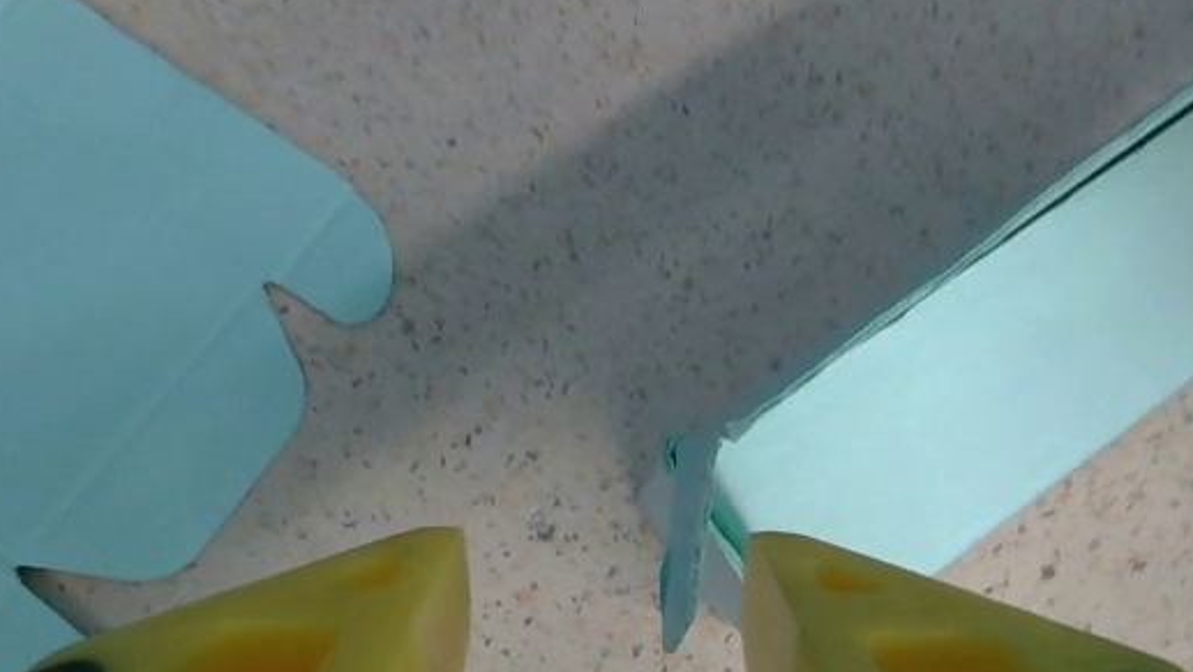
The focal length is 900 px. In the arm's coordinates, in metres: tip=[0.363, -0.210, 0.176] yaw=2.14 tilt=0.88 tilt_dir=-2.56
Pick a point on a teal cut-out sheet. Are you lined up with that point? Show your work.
Teal cut-out sheet: at (65, 294)
Going straight down, the gripper lands at: (613, 609)
Offset right in the image ≈ -0.169 m
Offset up in the image ≈ 0.088 m
Image right, in the arm's axes = (cos(yaw), sin(yaw)) = (cos(2.14), sin(2.14)) = (-0.539, 0.842)
Image up, in the arm's axes = (-sin(yaw), cos(yaw)) = (-0.842, -0.539)
Move = offset right × image right + offset up × image up = -0.169 × (-0.539, 0.842) + 0.088 × (-0.842, -0.539) = (0.017, -0.190) m
Goal = tip + move = (0.363, -0.210) + (0.017, -0.190) = (0.380, -0.400) m
Length of the move = √(0.017² + (-0.190)²) = 0.191 m
Lined up (within 0.02 m)? 0.191 ≥ 0.02, so no
